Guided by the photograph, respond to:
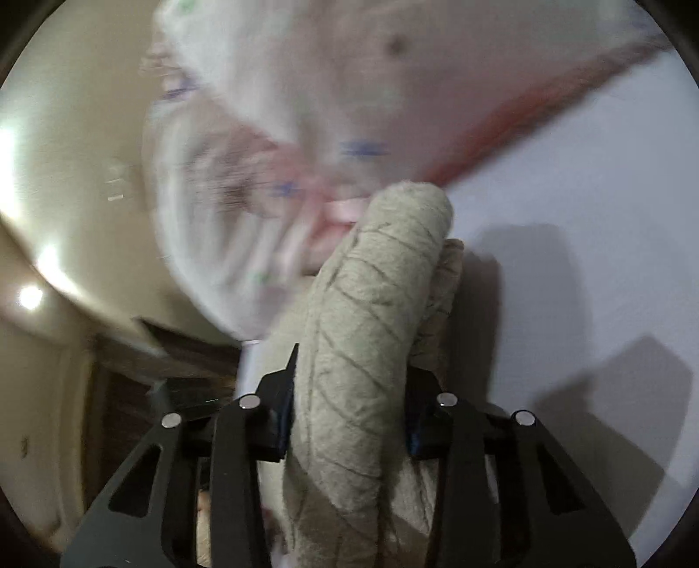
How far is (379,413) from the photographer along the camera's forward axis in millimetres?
72

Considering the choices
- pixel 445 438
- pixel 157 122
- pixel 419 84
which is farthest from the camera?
pixel 157 122

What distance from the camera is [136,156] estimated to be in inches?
14.66

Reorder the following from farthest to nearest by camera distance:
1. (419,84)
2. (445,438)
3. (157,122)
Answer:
(157,122)
(419,84)
(445,438)

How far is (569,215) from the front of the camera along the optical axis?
0.312 feet

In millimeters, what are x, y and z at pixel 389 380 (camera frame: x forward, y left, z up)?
(76, -12, -28)

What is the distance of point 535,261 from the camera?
10.9cm

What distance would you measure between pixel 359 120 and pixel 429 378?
0.495ft

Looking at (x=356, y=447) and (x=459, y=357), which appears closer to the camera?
(x=356, y=447)

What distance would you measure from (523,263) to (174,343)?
1484mm

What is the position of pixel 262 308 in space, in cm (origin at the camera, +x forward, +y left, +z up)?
(39.2, 13.1, -3.3)

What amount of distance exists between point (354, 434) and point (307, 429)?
0.014 m

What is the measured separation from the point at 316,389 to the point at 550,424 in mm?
96

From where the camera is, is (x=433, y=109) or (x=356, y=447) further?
(x=433, y=109)

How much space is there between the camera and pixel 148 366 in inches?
101.05

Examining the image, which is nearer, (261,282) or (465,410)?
(465,410)

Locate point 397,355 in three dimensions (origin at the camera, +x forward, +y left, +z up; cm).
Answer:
(8.0, -1.5, -2.1)

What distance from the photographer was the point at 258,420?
0.236 ft

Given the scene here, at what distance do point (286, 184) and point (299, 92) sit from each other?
5.28 inches

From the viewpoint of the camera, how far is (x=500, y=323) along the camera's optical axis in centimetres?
11.8

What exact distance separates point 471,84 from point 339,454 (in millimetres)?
182

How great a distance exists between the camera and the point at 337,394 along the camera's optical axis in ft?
0.238

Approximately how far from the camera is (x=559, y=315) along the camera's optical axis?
0.296 ft
